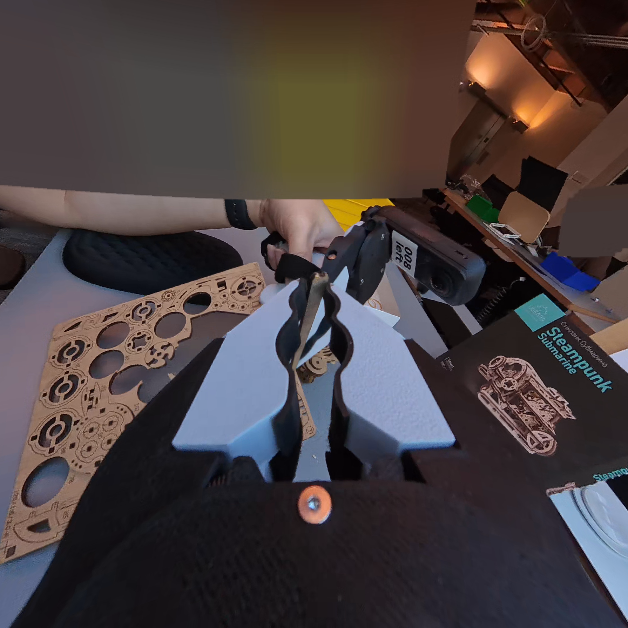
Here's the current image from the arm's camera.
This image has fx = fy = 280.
- Am I right that the spot at <405, 408> is closer to the camera than the spot at <427, 620>, or not? (Y/N)
- N
- Tell me how far into the scene the spot at <580, 512> sits, measured from the camera.
- 14.4 inches
- the depth at the spot at <547, 3>?
- 151.6 inches
- nearer the camera? the spot at <528, 48> or the spot at <48, 314>
- The spot at <48, 314>
- how far away is the spot at <528, 48> from the spot at <48, 314>
- 271.5 inches
- From this vantage point, how far off is the spot at <94, 353>?
- 8.7 inches
- Could you tell me how far apart the spot at <547, 3> and the spot at <94, 353> really are?
- 265.7 inches
